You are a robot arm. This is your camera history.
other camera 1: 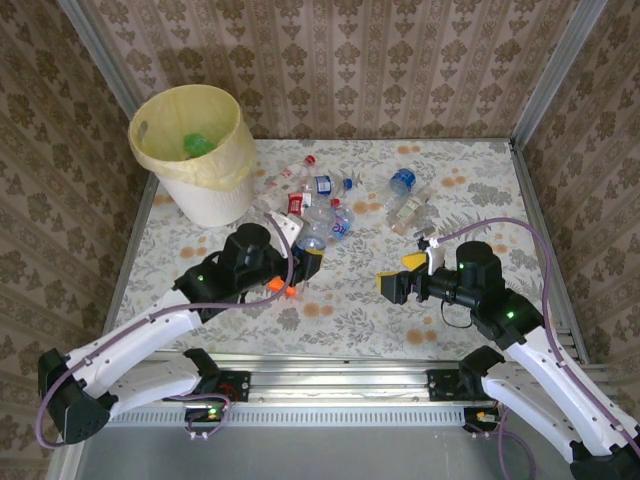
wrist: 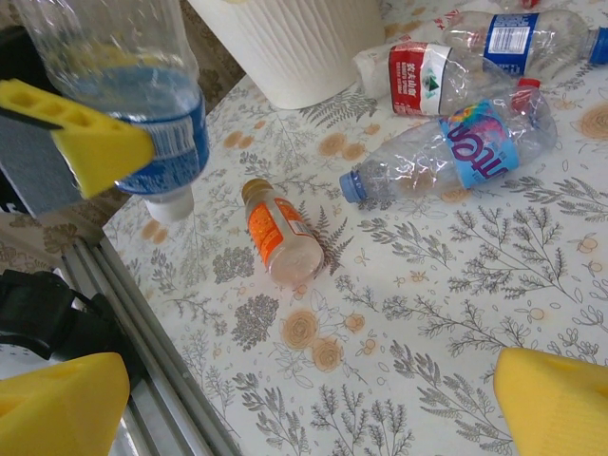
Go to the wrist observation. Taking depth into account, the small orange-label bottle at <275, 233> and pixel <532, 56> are 0.31 meters apart.
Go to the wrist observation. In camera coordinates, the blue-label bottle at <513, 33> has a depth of 0.36 meters.
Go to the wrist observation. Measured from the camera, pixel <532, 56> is 0.37 meters away.
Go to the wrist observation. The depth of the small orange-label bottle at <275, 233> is 0.36 meters.
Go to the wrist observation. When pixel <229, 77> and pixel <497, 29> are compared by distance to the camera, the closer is pixel <497, 29>.
